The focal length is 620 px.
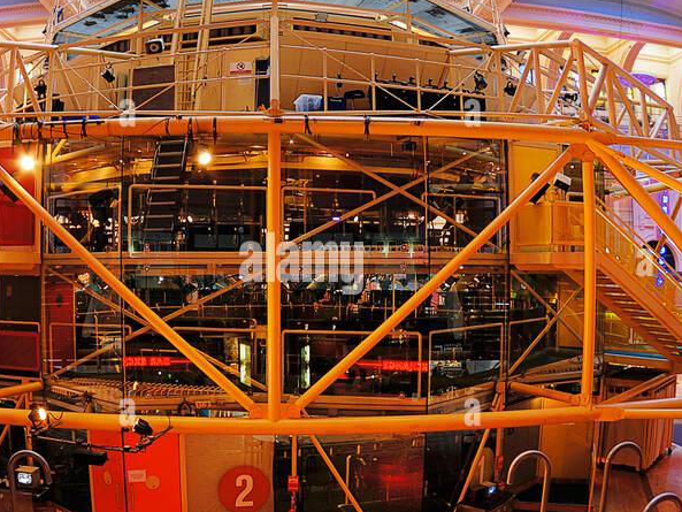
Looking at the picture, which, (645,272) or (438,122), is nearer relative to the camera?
(438,122)

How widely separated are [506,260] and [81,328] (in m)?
8.42

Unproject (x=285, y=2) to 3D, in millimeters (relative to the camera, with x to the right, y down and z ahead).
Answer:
(-1223, -5271, 13761)

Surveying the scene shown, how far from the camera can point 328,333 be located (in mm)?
11037

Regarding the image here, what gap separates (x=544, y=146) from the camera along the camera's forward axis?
14235mm

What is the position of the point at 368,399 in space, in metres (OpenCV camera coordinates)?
(0.47, 2.64, 11.07)

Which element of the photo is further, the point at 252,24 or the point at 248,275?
the point at 252,24

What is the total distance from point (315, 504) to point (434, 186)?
6517 mm

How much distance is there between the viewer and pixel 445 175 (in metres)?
12.8

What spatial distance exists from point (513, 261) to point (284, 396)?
524cm

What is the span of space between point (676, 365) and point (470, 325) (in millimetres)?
4178

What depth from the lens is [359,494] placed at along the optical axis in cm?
1135

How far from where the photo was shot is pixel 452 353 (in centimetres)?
1173

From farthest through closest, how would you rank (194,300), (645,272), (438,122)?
(645,272) > (194,300) > (438,122)

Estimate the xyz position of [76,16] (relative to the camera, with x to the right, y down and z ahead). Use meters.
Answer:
(-6.52, -5.77, 15.51)

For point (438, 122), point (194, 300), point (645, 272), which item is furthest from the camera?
point (645, 272)

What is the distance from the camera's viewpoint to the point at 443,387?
11571mm

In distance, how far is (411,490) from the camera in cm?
1143

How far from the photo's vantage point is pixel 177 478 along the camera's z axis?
35.0 ft

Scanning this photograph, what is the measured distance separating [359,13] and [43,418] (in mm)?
11140

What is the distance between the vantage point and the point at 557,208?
13270mm

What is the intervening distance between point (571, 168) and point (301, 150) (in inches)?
280
